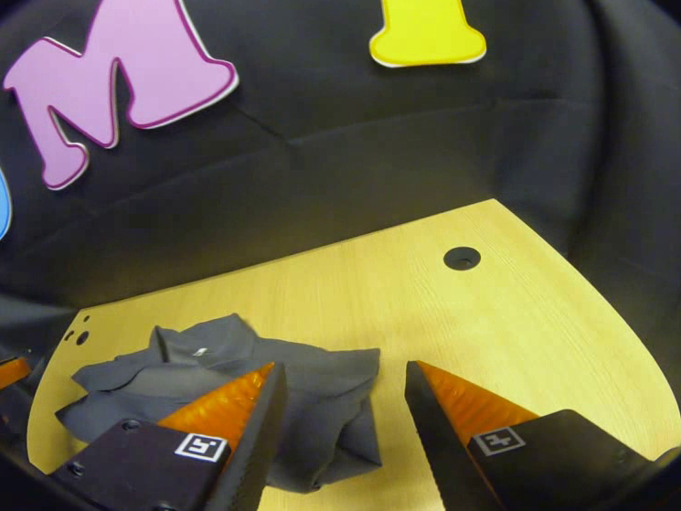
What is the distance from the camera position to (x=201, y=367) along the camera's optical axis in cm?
35.0

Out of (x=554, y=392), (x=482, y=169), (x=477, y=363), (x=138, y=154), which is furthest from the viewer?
(x=482, y=169)

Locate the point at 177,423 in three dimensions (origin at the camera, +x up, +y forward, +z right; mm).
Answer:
(-74, 82, -61)

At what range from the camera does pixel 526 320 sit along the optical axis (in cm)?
26.3

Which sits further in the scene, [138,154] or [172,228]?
[172,228]

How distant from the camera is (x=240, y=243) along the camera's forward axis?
466 mm

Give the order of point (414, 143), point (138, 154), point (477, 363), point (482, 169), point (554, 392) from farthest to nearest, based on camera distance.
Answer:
1. point (482, 169)
2. point (414, 143)
3. point (138, 154)
4. point (477, 363)
5. point (554, 392)

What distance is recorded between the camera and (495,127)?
0.367m

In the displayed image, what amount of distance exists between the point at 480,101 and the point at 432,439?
1.444 feet

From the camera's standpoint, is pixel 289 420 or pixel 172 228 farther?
pixel 172 228

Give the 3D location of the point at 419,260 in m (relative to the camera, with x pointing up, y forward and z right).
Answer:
(-0.009, 0.408, 0.112)

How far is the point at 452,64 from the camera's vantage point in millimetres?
283

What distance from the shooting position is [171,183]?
1.134 feet

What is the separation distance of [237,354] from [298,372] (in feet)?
0.363

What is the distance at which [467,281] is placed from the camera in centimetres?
34.6

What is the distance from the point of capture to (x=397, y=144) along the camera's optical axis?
1.222 ft

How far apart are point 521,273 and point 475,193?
0.211m

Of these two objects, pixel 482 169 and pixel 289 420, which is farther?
pixel 482 169

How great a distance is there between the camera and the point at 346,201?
0.437 metres

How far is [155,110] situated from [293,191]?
23.2 cm

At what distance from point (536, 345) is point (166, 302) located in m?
0.605

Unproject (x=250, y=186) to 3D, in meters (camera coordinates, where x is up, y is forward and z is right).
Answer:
(0.108, 0.383, -0.124)

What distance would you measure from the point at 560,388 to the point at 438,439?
19.7cm
